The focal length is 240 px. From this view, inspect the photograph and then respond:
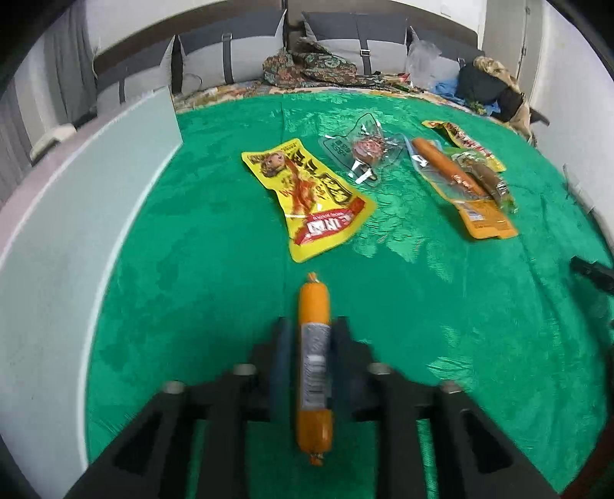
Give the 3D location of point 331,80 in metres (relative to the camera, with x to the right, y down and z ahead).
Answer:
(0.084, -0.724, 0.720)

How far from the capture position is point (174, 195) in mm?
205

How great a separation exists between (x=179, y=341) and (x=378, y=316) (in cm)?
11.9

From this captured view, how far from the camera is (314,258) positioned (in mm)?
156

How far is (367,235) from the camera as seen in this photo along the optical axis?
0.549 feet

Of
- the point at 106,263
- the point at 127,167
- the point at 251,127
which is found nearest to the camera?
the point at 106,263

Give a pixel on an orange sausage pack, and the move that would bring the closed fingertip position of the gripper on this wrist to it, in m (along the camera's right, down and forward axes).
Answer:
(459, 184), offset (0.155, -0.117, 0.069)

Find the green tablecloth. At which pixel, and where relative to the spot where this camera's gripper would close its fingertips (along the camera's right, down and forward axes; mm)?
(192, 269), offset (-82, -31, 21)

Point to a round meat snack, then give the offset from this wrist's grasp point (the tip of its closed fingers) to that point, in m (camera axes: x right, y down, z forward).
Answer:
[365,151], offset (0.053, -0.142, 0.072)

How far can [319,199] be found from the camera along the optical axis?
174mm

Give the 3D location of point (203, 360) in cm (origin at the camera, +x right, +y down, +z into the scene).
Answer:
(-6.0, 5.4, 11.6)

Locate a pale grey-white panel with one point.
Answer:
(76,215)

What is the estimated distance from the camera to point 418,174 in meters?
0.22

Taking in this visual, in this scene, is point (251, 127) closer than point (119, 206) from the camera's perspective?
No

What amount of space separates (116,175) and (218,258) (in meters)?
0.14

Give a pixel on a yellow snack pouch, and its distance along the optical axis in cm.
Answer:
(311, 199), 17.6 cm

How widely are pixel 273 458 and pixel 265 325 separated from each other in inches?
2.95

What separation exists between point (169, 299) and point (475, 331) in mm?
203

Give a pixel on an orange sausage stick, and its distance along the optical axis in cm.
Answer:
(314, 364), 10.3 cm

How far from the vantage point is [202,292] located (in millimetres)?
141

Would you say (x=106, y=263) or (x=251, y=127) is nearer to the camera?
(x=106, y=263)

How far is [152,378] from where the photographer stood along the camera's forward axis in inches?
4.20

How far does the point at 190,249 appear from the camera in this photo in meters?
0.16
